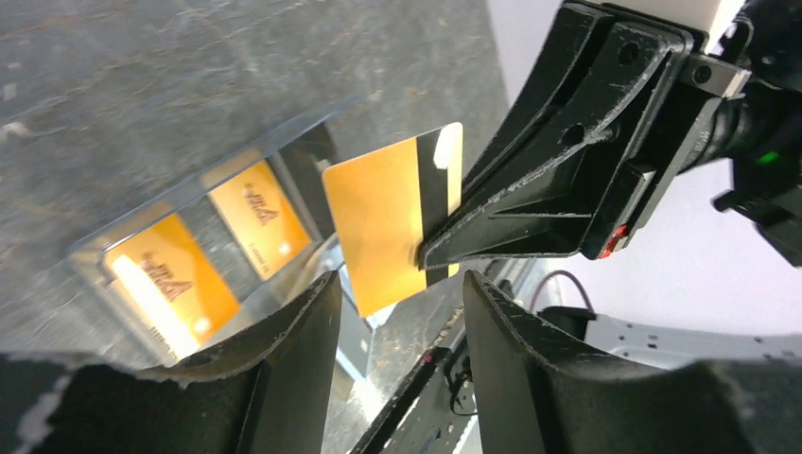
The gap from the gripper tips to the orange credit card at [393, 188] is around 3.3 cm.
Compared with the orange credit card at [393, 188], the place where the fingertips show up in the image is lower.
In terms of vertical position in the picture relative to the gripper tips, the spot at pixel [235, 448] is further down.
